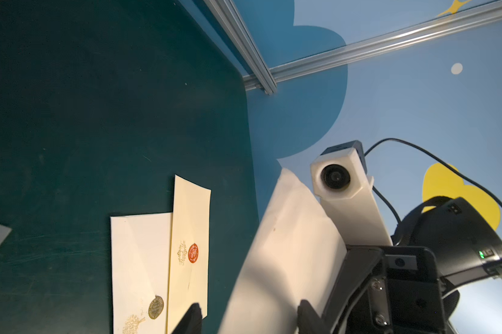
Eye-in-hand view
**How far are the tips of the gripper jaws from the gold seal @ (156, 306)? Use cm. Number only.**
22.4

**The paper @ (140, 233) is on the left or the right of the end effector?**
left

**In 3D, how far are the fingertips from the red seal @ (192, 253)? Use cm. Number only.**
26.6

**tcp to the paper @ (140, 233) along the approach axis, how far
Use cm. Number only.**
13.3

